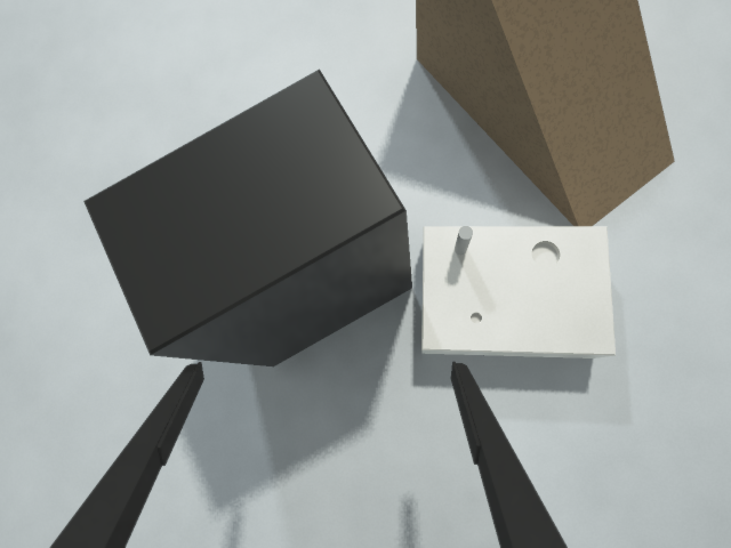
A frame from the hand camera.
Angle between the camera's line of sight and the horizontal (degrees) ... 77°
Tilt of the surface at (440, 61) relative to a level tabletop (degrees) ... 90°
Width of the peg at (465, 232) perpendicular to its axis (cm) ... 0.5 cm
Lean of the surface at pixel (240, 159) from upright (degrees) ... 90°
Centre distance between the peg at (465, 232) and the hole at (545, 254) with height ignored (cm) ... 3.3 cm
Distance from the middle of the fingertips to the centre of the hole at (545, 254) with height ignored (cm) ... 8.8 cm
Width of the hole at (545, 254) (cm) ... 1.1 cm
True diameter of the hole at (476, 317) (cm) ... 0.4 cm
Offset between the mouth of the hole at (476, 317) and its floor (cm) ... 0.3 cm
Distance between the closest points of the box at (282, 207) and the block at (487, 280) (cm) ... 0.4 cm
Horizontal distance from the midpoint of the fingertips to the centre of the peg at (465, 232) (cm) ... 6.5 cm
